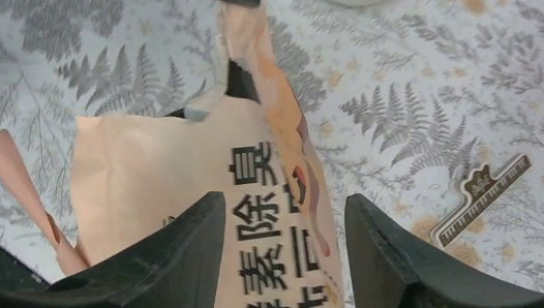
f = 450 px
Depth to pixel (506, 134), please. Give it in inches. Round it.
19 in

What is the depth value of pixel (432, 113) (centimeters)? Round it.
49 cm

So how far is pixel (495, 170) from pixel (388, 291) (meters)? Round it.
0.45 m

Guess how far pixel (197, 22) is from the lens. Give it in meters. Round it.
0.47 m

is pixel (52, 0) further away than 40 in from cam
no

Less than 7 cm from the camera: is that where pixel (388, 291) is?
no

